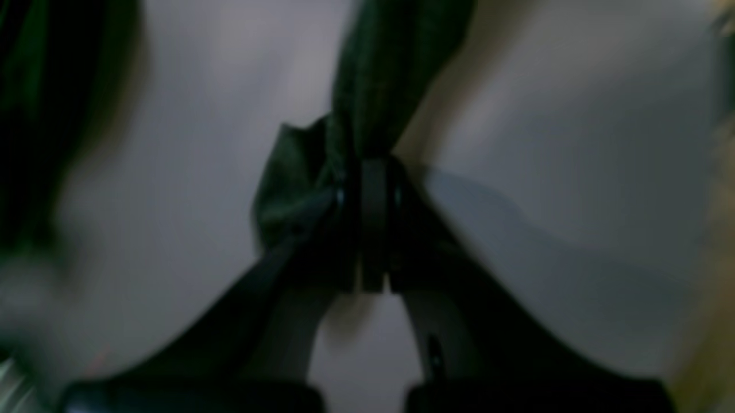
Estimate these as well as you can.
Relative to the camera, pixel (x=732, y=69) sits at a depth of 83 millimetres.
